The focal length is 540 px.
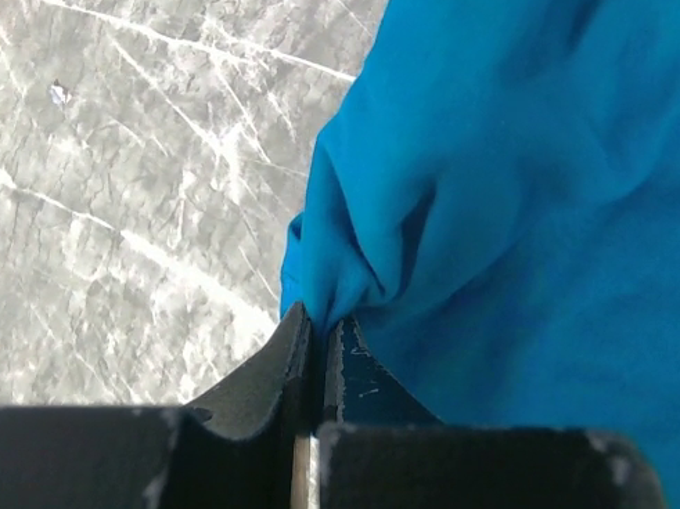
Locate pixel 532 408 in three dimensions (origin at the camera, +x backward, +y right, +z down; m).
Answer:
(-0.157, 0.056, 0.045)

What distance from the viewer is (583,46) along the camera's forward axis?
13.9 centimetres

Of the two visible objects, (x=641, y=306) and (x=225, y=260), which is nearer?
(x=641, y=306)

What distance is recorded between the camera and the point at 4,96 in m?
0.301

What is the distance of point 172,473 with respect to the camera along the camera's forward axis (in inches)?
1.34

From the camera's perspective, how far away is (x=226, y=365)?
0.243m

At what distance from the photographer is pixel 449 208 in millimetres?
139

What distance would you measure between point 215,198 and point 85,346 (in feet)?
0.337

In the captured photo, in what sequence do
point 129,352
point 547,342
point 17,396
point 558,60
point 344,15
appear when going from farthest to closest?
point 17,396 > point 129,352 > point 344,15 > point 547,342 > point 558,60

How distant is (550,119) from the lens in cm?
14.0

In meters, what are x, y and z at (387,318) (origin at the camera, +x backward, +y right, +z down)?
(-0.156, 0.014, 0.018)

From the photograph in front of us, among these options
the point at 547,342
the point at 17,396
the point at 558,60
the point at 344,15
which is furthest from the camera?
the point at 17,396

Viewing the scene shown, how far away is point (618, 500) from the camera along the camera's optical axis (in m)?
0.030

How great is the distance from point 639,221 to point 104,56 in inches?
10.19

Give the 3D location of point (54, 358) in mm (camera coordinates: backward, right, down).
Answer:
(-278, -146, 54)

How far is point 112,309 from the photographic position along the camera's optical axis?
267 mm

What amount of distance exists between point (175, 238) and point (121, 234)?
3.2 centimetres

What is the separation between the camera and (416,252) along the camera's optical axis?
145 mm

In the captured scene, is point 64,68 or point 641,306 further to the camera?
point 64,68

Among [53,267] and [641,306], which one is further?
[53,267]

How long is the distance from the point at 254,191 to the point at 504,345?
132mm

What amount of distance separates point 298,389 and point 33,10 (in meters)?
0.306

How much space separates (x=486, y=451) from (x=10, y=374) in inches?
12.58
